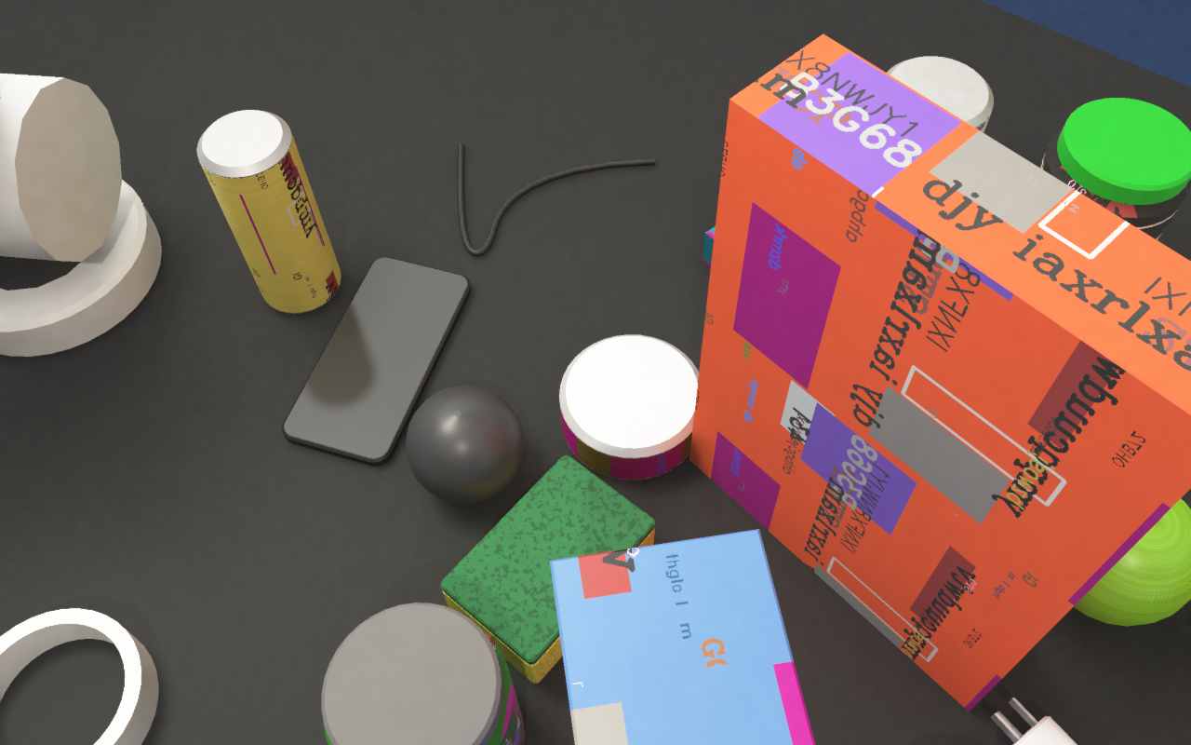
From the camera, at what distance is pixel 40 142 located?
58.7 cm

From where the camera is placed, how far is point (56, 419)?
647 millimetres

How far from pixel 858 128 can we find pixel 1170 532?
0.936ft

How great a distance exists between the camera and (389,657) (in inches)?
18.25

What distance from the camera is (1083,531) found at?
381mm

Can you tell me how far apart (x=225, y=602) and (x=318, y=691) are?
3.03 inches

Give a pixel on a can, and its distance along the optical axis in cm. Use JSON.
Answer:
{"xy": [271, 209], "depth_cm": 60.3}

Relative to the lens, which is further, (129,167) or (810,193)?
(129,167)

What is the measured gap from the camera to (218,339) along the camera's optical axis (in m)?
0.68

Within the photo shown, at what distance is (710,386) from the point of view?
0.54 metres

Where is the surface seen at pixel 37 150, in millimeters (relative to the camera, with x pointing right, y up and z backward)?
(-311, 124, -585)

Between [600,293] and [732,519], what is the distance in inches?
7.09

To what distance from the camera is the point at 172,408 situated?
0.65 m

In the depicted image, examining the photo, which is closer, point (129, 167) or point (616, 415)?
point (616, 415)

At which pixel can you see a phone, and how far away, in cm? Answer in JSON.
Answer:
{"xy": [378, 361], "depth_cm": 65.6}

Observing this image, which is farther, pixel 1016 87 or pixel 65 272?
pixel 1016 87

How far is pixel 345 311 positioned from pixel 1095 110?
46.4 cm

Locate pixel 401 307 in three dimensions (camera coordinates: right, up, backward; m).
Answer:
(-0.126, 0.042, -0.679)

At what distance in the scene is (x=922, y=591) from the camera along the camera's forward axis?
50.0 centimetres
